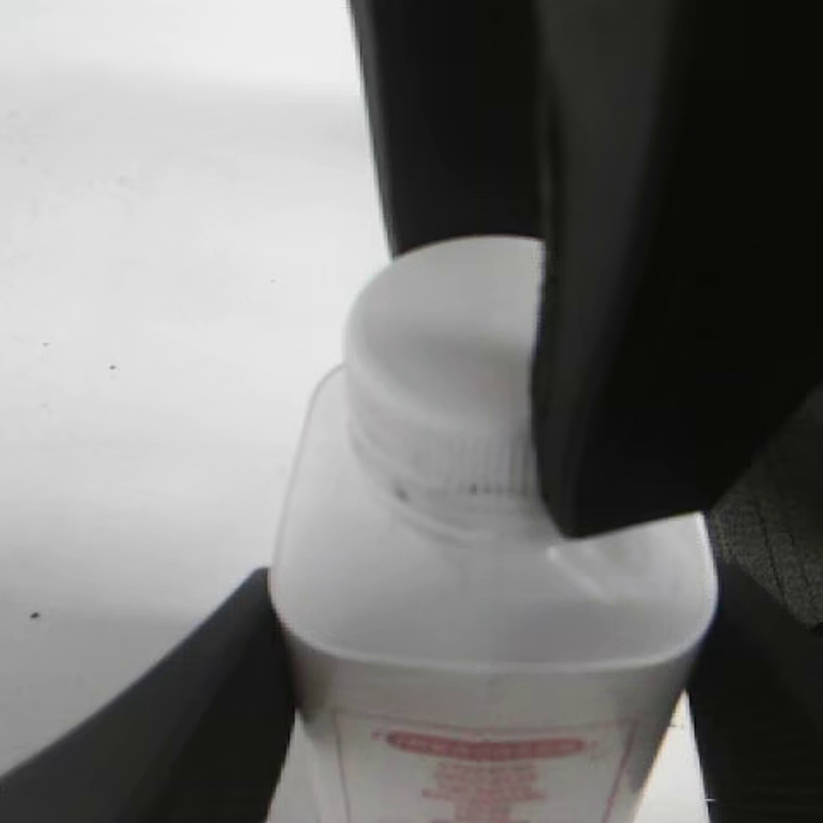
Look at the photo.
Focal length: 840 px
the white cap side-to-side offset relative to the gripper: 6 millimetres left.
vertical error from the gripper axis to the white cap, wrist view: 47 millimetres up.
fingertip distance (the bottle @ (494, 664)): 23 millimetres.
